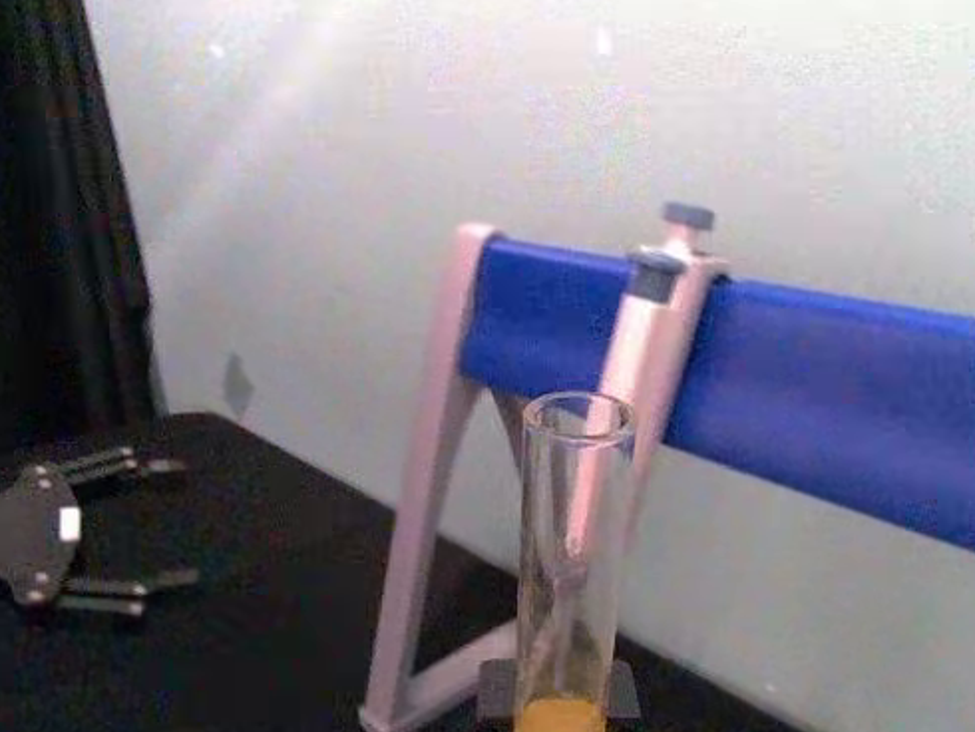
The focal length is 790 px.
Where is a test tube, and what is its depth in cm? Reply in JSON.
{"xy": [595, 446], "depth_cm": 10.9}
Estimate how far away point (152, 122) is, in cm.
81.0
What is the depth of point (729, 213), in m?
0.399
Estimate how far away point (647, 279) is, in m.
0.275
